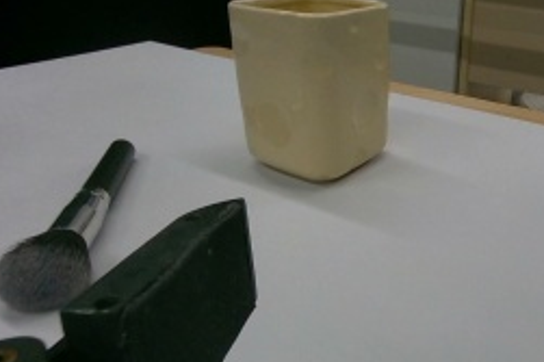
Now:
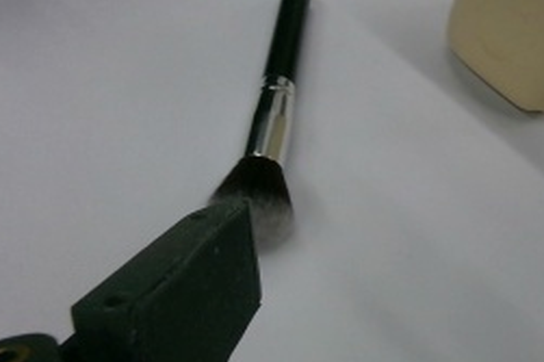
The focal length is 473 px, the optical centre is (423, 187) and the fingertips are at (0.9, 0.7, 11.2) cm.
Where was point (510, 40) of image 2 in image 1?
[283, 125]
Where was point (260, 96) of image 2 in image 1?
[74, 197]
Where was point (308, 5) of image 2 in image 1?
[133, 153]
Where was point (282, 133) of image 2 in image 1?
[91, 218]
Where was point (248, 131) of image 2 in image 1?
[57, 216]
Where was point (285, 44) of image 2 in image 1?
[105, 170]
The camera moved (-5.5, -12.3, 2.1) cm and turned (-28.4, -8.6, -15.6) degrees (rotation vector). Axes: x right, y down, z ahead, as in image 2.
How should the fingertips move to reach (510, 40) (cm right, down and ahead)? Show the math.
Match in image 1: (283, 125)
Lens distortion: small
With the camera's turn undone = (283, 125) rotated by (28.4, 8.6, 15.6) degrees = (397, -182)
Parallax in y = -182 - 40 = -222 px
Pixels from centre = -182 - 187 = -369 px
Depth = (focal length * move down - pixels from centre * move ahead) / parallax = (473 * (-12.3) - (-369) * 2.1) / (-222) = (-5817.9 - (-774.9)) / (-222) = -5043 / (-222) = 22.7 cm
Right of the camera = (x - centre x) * depth / focal length = (510 - 423) * 22.7 / 473 = 4.2 cm
Down from the camera = (y - centre y) * depth / focal length = (40 - 187) * 22.7 / 473 = -7.1 cm
Offset = (right, down, depth) - fingertips = (4.2, -7.1, 22.7) - (0.9, 0.7, 11.2) = (3.3, -7.8, 11.5) cm
Between the fingers? no
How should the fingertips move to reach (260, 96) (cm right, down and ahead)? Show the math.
Match in image 1: (74, 197)
Lens distortion: small
With the camera's turn undone = (74, 197) rotated by (28.4, 8.6, 15.6) degrees = (170, -140)
Parallax in y = -140 - 96 = -236 px
Pixels from centre = -140 - 187 = -327 px
Depth = (focal length * move down - pixels from centre * move ahead) / parallax = (473 * (-12.3) - (-327) * 2.1) / (-236) = (-5817.9 - (-686.7)) / (-236) = -5131.2 / (-236) = 21.7 cm
Right of the camera = (x - centre x) * depth / focal length = (260 - 423) * 21.7 / 473 = -7.5 cm
Down from the camera = (y - centre y) * depth / focal length = (96 - 187) * 21.7 / 473 = -4.2 cm
Offset = (right, down, depth) - fingertips = (-7.5, -4.2, 21.7) - (0.9, 0.7, 11.2) = (-8.4, -4.9, 10.5) cm
Between the fingers? no
